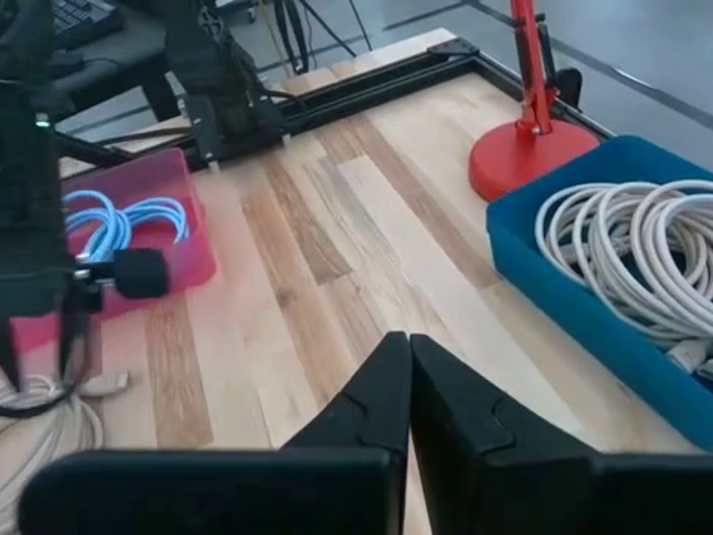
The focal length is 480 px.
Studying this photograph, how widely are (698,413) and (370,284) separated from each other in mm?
284

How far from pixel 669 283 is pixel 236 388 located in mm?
352

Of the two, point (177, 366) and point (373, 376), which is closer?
point (373, 376)

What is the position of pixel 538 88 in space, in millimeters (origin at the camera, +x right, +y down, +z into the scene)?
(186, -183, 488)

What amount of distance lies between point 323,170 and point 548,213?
0.986 feet

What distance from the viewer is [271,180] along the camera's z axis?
2.085 ft

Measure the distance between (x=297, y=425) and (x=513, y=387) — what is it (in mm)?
177

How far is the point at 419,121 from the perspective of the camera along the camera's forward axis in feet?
2.21

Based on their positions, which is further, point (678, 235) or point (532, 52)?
point (532, 52)

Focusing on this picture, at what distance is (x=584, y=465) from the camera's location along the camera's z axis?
0.117 feet

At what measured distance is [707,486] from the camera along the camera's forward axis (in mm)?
34

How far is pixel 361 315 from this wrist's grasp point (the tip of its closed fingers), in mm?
350

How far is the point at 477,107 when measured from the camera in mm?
672

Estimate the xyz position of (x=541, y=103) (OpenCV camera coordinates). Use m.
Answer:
(0.192, -0.170, 0.494)

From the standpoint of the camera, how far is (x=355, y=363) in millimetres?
423

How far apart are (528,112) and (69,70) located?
2.500 feet

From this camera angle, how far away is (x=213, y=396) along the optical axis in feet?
1.39

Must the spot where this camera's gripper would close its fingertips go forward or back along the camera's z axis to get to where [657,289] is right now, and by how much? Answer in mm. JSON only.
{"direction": "forward", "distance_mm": 232}

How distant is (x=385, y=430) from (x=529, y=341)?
1.237ft

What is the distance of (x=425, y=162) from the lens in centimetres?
60.5

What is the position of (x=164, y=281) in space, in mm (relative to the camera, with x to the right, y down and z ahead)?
(-142, 10, 359)

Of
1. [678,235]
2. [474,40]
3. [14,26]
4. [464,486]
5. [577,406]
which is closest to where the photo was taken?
[464,486]

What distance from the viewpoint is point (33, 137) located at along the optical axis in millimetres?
304

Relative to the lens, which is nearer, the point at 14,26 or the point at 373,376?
the point at 373,376

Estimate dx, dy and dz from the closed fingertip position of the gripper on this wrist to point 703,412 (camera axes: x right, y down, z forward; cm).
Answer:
(20.9, 7.3, 19.1)

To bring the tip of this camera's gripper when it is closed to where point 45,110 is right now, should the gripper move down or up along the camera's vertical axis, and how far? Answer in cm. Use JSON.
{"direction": "up", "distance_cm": 12.0}

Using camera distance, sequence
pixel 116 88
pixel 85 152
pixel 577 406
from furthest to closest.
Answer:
pixel 116 88 → pixel 85 152 → pixel 577 406
